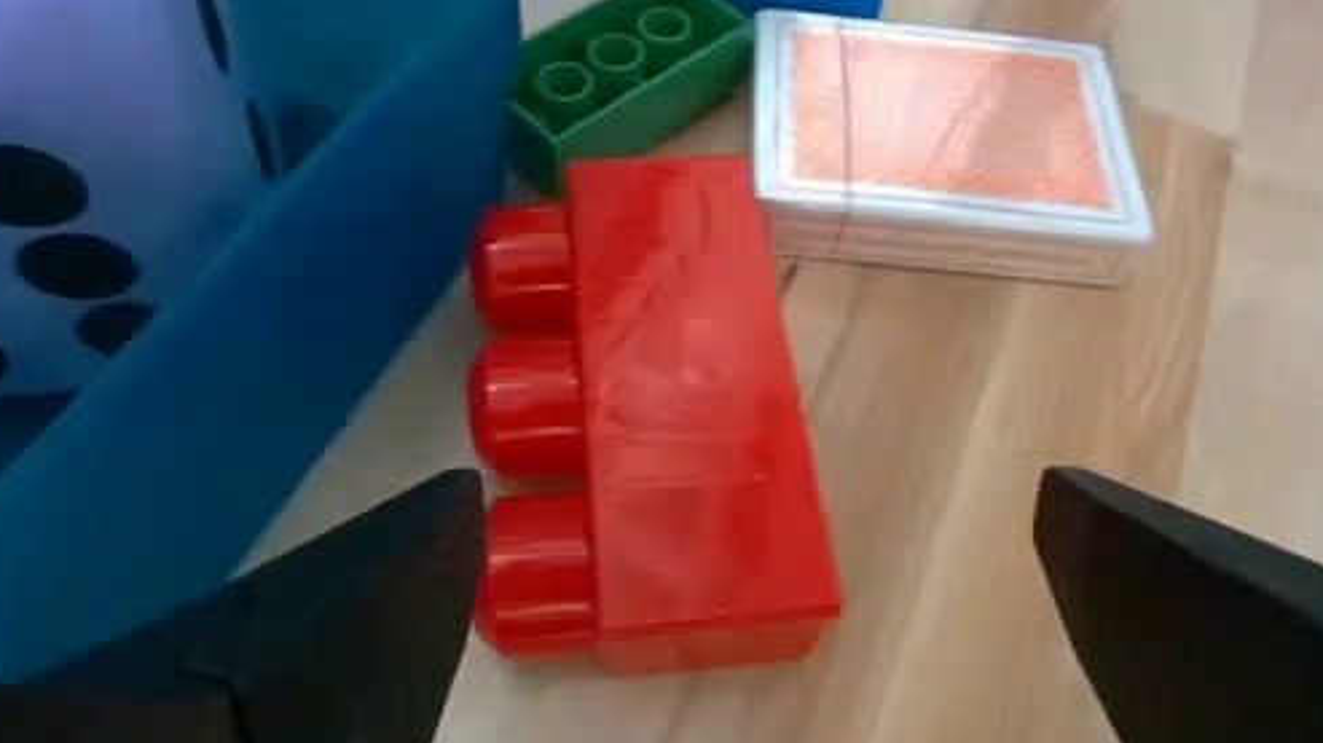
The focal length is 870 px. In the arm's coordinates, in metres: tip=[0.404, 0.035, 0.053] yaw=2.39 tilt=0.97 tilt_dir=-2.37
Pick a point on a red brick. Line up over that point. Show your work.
Red brick: at (648, 486)
Where the gripper would land: (750, 593)
Offset right in the image: about -0.016 m
Offset up in the image: about 0.018 m
Image right, in the arm's axes = (cos(yaw), sin(yaw)) = (cos(2.39), sin(2.39)) = (-0.731, 0.683)
Image up, in the arm's axes = (-sin(yaw), cos(yaw)) = (-0.683, -0.731)
Move = offset right * image right + offset up * image up = -0.016 * (-0.731, 0.683) + 0.018 * (-0.683, -0.731) = (-0.001, -0.024) m
Target = tip + move = (0.404, 0.035) + (-0.001, -0.024) = (0.403, 0.011) m
Length of the move = sqrt((-0.001)^2 + (-0.024)^2) = 0.024 m
Lined up before the move (within 0.02 m)? 0.024 >= 0.02, so no
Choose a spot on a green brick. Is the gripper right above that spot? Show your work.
Green brick: at (631, 65)
Where the gripper would land: (750, 593)
Offset right in the image: about -0.024 m
Offset up in the image: about 0.128 m
Image right, in the arm's axes = (cos(yaw), sin(yaw)) = (cos(2.39), sin(2.39)) = (-0.731, 0.683)
Image up, in the arm's axes = (-sin(yaw), cos(yaw)) = (-0.683, -0.731)
Move = offset right * image right + offset up * image up = -0.024 * (-0.731, 0.683) + 0.128 * (-0.683, -0.731) = (-0.070, -0.110) m
Target = tip + move = (0.404, 0.035) + (-0.070, -0.110) = (0.334, -0.075) m
Length of the move = sqrt((-0.070)^2 + (-0.110)^2) = 0.130 m
Lined up (within 0.02 m)? 0.130 >= 0.02, so no
